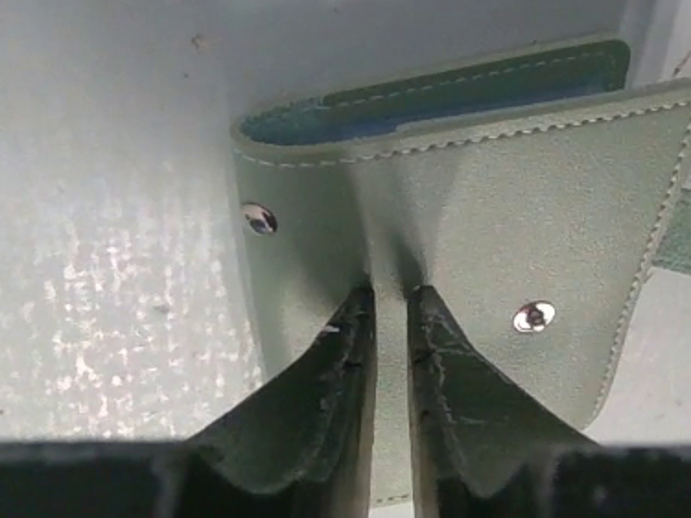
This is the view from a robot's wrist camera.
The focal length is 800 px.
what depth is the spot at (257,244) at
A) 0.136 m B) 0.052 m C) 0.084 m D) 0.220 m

A) 0.136 m

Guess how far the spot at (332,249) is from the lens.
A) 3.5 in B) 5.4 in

B) 5.4 in

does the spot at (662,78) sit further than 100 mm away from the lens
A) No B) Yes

B) Yes

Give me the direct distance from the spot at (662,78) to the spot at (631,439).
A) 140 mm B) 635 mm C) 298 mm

A) 140 mm

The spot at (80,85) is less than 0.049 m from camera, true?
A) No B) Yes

A) No

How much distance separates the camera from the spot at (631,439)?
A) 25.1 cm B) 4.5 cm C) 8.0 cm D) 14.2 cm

A) 25.1 cm

